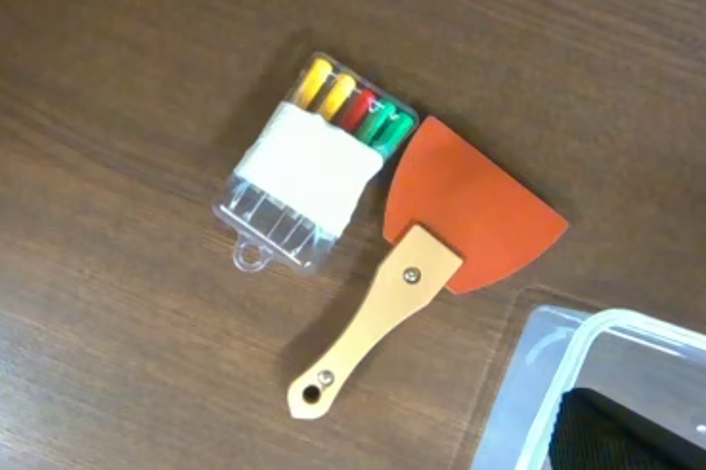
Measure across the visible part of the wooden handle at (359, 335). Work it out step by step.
Real span ~ 12.9 cm
Opposite edges: (291, 415), (439, 242)
Span in pixels = sqrt((439 - 291)**2 + (415 - 242)**2) = 228 px
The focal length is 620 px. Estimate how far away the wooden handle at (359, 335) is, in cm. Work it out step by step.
Distance from the camera = focal length * real span / span in pixels = 620 * 12.9 / 228 = 35.1 cm
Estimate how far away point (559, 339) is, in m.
0.354
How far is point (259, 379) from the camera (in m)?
0.372
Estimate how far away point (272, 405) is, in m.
0.371
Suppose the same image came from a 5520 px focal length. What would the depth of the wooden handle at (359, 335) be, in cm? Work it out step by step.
Distance from the camera = focal length * real span / span in pixels = 5520 * 12.9 / 228 = 312.3 cm
